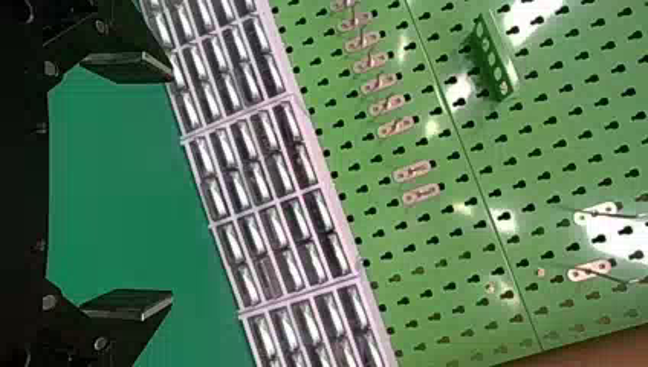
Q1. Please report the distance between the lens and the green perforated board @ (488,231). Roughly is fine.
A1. 67 cm.

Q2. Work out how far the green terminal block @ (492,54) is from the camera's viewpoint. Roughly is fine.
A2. 62 cm.

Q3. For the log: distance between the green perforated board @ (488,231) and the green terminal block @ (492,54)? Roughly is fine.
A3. 35 cm.

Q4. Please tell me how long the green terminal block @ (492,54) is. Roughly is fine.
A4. 16 cm.

